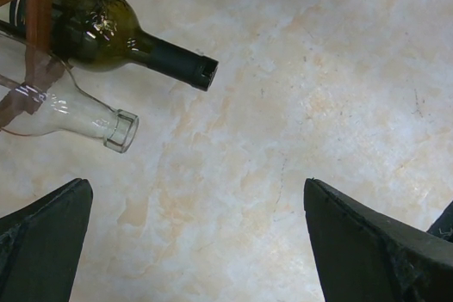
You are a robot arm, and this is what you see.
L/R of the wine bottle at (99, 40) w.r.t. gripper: Left
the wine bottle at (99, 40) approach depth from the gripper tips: 7.4 inches
